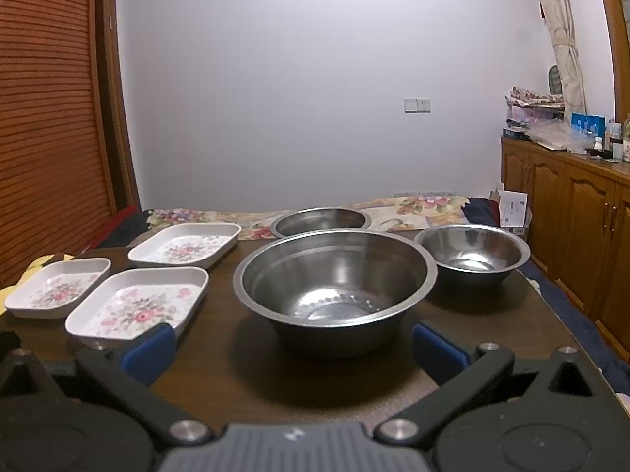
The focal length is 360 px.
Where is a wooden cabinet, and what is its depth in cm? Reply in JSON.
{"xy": [595, 234], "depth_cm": 113.3}
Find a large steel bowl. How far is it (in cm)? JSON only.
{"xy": [336, 284], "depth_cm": 37.9}
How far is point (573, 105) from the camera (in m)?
1.508
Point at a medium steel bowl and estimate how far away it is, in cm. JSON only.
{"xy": [471, 253], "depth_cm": 39.4}
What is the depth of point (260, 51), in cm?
207.6
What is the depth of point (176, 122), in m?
2.305
